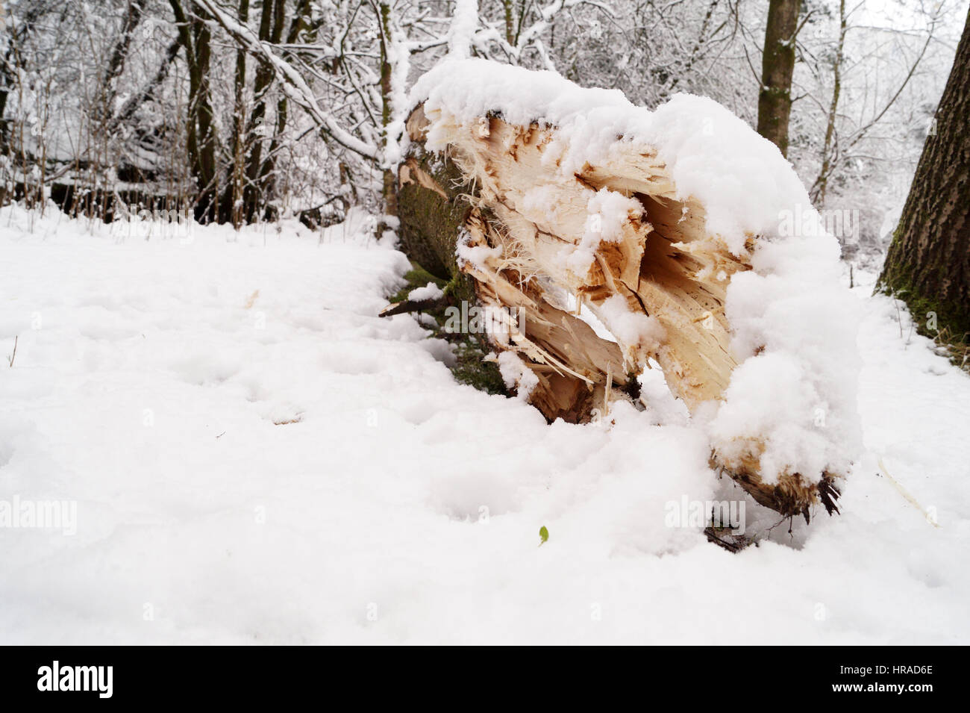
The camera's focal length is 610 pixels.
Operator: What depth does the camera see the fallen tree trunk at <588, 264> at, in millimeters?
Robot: 958 millimeters.
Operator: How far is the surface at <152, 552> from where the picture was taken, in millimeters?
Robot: 698 millimeters.
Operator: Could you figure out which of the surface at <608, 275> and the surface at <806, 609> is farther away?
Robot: The surface at <608, 275>.
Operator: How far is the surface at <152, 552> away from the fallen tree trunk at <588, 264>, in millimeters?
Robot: 705 millimeters.
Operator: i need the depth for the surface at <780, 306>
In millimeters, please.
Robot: 735 millimeters.
